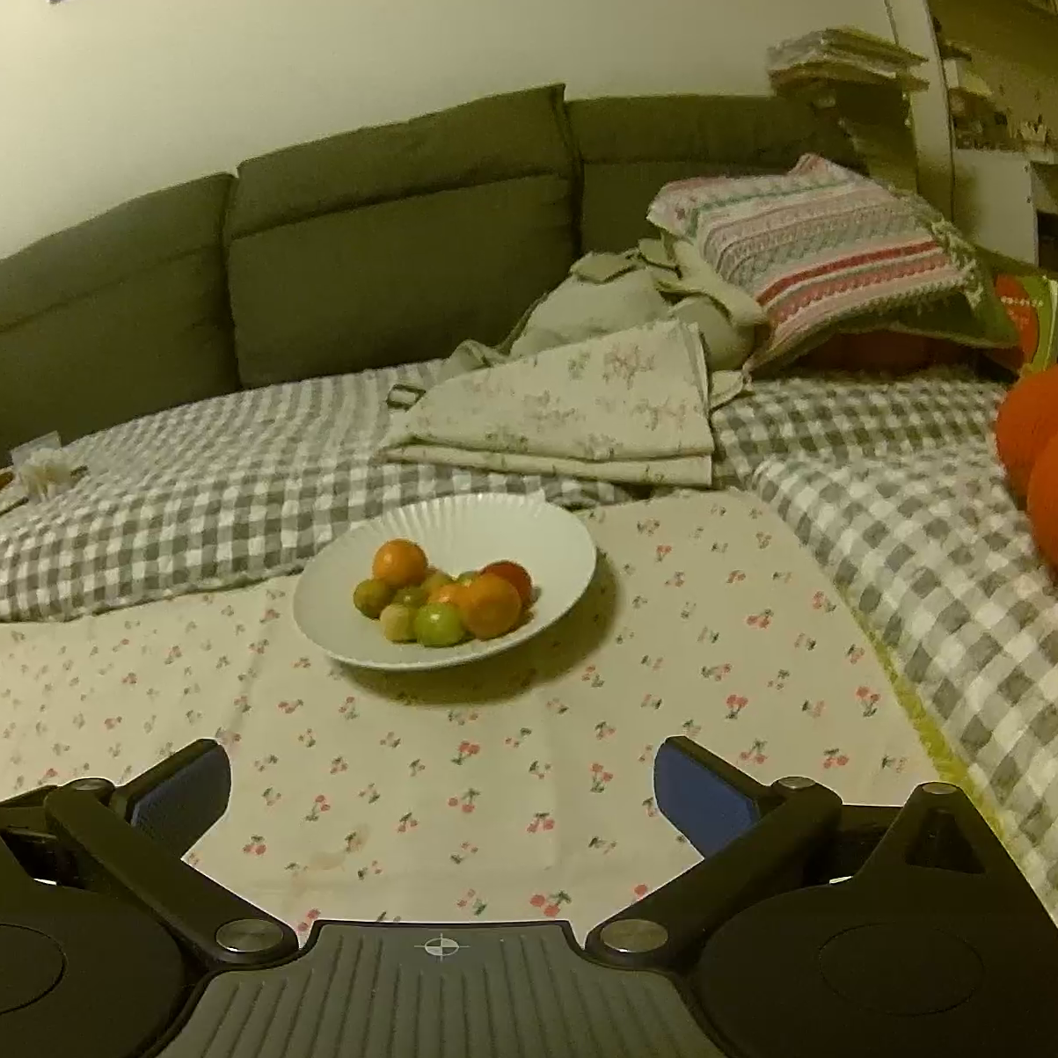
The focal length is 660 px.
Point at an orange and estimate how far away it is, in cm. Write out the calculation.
Pixel: (400, 563)
Edge pixels: (372, 563), (427, 563)
Size in pixels = 427 - 372 = 55 px
Physical size ≈ 4.0 cm
Depth = focal length × physical size / size in pixels = 660 × 4.0 / 55 = 48.0 cm
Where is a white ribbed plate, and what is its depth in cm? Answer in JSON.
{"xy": [464, 531], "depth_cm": 52.1}
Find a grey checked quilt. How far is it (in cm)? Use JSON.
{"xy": [952, 575], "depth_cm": 29.6}
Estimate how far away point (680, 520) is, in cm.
48.0
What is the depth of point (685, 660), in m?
0.376
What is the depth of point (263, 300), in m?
0.973
